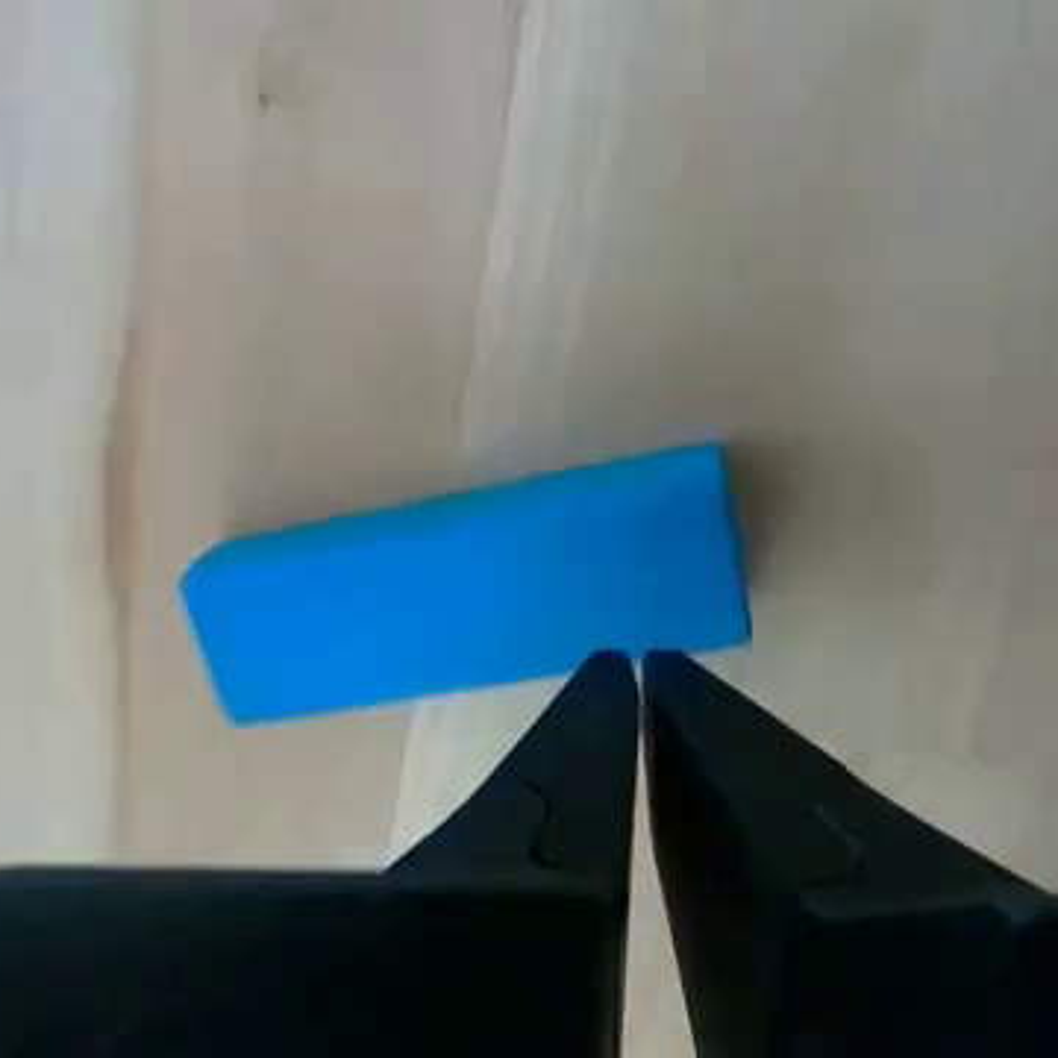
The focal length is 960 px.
the blue block actual length - 7 cm
